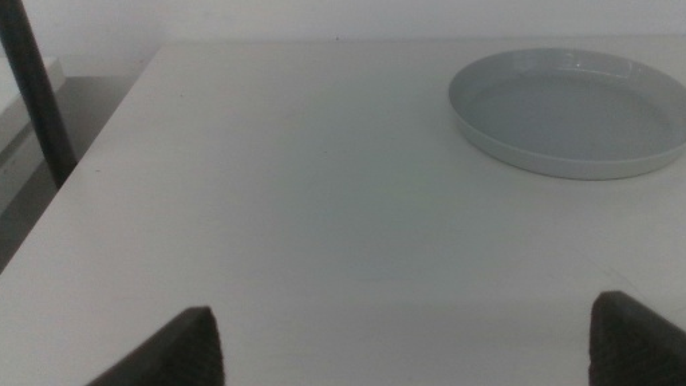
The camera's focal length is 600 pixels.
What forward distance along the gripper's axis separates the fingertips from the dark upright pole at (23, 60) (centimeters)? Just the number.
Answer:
30.3
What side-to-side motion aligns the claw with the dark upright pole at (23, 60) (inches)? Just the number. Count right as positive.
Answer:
-9.6
